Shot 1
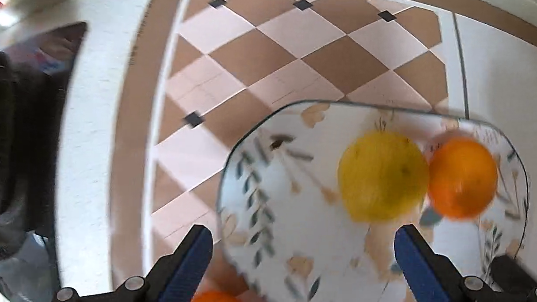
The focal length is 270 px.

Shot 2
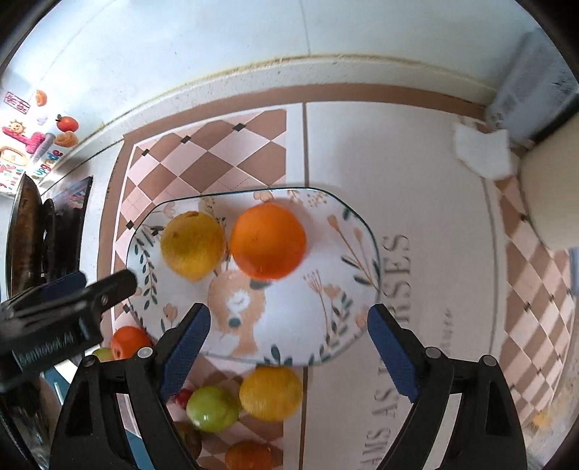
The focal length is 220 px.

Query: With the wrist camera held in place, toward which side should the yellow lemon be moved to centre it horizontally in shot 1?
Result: left
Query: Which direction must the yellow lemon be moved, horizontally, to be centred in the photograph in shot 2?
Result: right
